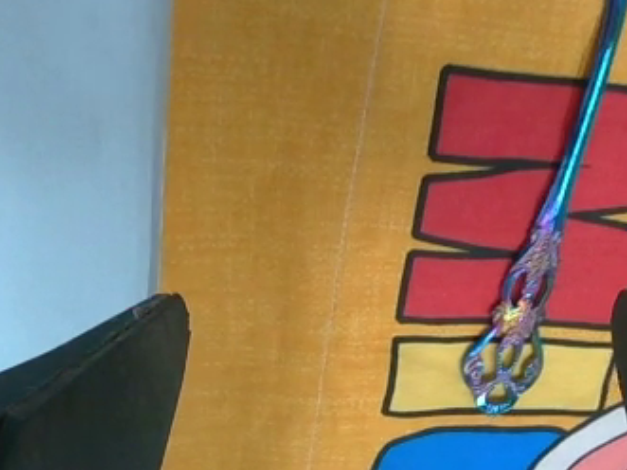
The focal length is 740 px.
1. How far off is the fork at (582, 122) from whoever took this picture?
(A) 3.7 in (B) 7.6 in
B
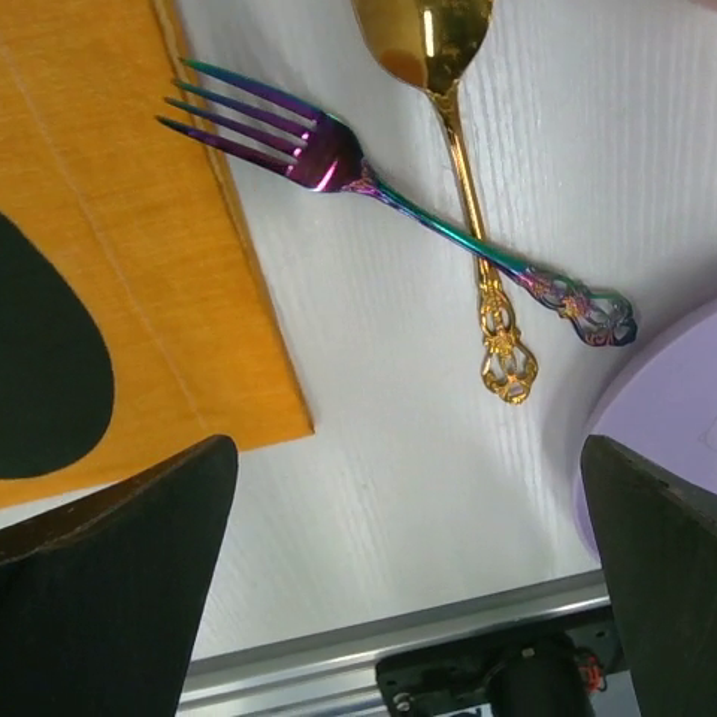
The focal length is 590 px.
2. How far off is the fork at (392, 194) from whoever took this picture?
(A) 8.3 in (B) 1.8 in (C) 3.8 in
A
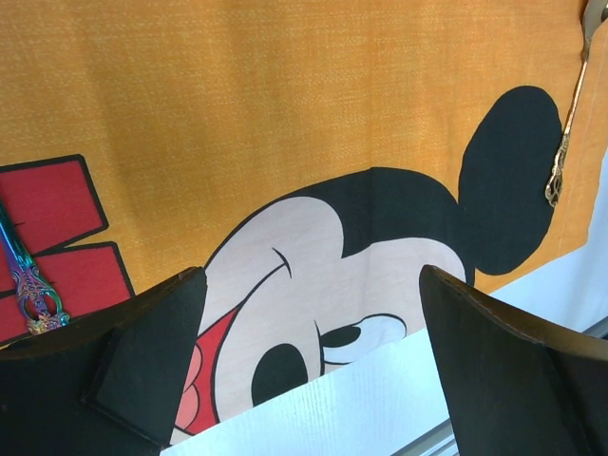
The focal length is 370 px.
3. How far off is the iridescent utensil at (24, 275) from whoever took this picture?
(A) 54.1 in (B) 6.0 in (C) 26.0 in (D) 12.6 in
B
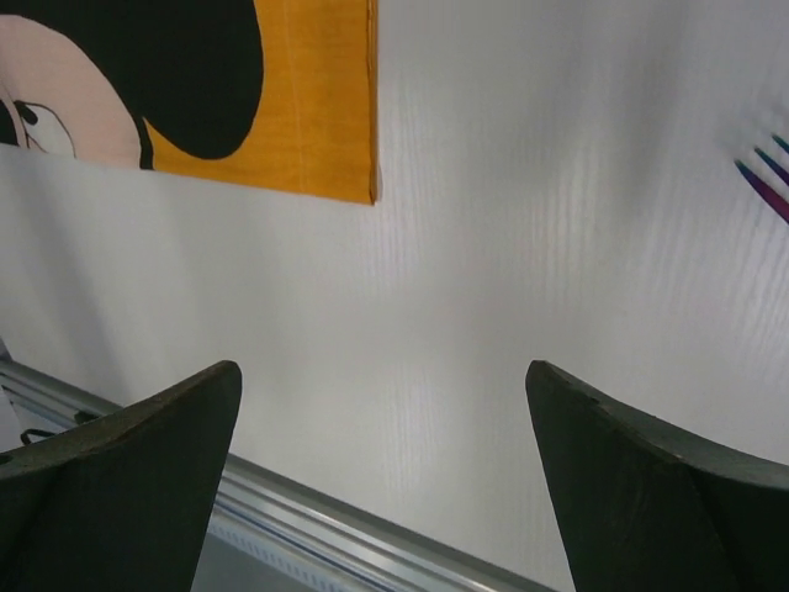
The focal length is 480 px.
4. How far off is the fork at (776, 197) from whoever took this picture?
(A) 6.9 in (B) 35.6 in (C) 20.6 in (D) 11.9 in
A
